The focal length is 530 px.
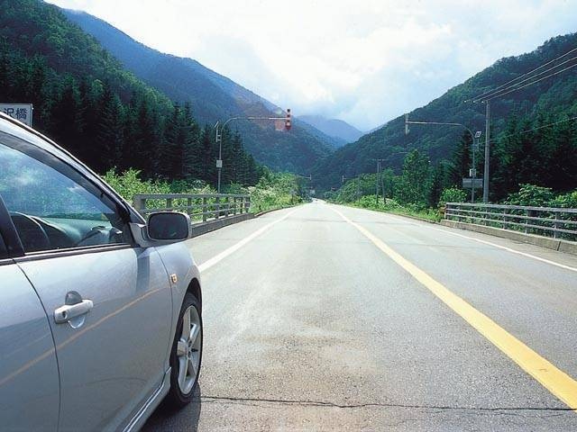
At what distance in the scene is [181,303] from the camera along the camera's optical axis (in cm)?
319

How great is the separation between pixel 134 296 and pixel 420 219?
36.1 meters

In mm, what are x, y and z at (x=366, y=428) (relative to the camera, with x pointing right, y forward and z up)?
(454, 3062, -1242)

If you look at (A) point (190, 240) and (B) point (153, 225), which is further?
(A) point (190, 240)

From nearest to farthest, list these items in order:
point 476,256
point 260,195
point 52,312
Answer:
point 52,312 < point 476,256 < point 260,195

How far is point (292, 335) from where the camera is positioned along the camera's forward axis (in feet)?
16.4

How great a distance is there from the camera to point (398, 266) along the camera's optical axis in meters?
9.82

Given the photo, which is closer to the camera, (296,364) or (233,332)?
(296,364)

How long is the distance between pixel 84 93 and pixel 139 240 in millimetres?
77569

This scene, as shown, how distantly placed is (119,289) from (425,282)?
6526 mm

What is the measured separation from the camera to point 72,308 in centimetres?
179

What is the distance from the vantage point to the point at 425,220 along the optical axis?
116 feet

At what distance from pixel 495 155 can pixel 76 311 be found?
84773 millimetres

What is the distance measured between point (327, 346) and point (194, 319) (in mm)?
1523

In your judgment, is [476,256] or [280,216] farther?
[280,216]

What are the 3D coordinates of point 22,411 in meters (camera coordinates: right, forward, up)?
(-0.73, 1.45, -0.54)

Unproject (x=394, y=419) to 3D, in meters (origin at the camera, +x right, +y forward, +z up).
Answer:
(0.64, 3.19, -1.24)

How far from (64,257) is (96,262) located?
0.21 m

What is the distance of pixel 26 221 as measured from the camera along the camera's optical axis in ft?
6.57

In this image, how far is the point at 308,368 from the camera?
409 cm

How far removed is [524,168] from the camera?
71562 mm

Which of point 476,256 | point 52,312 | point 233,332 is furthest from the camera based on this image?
point 476,256

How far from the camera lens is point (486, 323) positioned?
5.51 metres
